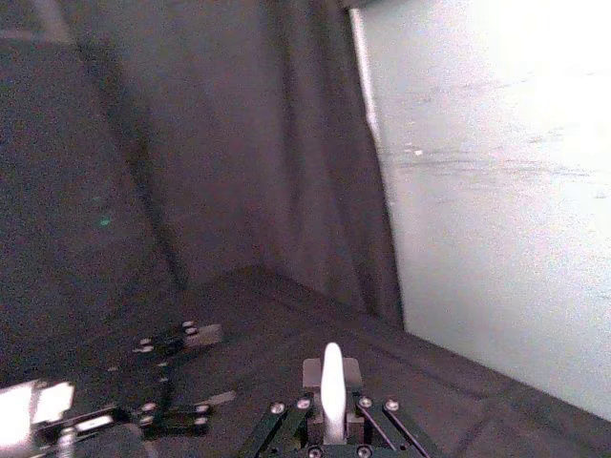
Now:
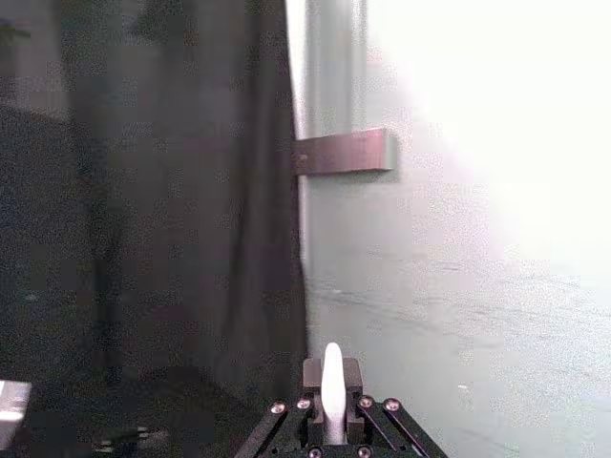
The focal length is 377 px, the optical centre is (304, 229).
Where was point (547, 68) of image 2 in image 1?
out of view
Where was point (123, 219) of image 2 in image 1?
[144, 104]
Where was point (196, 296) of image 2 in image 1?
[249, 185]
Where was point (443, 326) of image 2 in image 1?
[578, 165]
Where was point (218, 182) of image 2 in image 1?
[246, 39]
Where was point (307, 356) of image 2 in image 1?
[392, 238]
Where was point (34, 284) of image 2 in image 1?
[67, 191]
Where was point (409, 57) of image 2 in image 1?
out of view
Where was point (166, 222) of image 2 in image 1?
[195, 101]
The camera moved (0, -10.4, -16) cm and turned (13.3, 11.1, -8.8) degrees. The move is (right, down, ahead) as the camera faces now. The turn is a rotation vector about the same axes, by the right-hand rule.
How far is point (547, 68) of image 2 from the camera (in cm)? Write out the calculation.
In image 1: out of view, so can't triangulate
Depth ≈ 60.4 cm
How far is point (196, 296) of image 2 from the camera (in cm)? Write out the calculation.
In image 1: (249, 185)
Lens distortion: small
With the camera's turn undone = (249, 185) rotated by (-13.3, -11.1, 8.8) degrees = (172, 259)
Parallax in y = 259 - 296 = -37 px
Pixels from centre = 259 - 229 = 30 px
Depth = (focal length × move down - pixels from centre × move ahead) / parallax = (377 × (-10.4) - 30 × (-16)) / (-37) = (-3920.8 - (-480)) / (-37) = -3440.8 / (-37) = 93.0 cm
